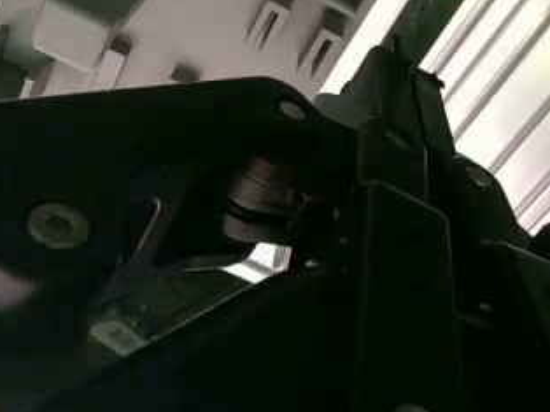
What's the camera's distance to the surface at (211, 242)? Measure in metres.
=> 0.11 m
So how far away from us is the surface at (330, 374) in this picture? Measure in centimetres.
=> 8 cm
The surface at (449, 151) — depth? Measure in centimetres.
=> 13 cm
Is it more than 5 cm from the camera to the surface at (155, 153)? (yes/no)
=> Yes
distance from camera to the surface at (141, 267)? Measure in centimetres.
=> 10 cm
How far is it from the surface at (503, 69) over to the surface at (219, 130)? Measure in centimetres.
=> 38 cm
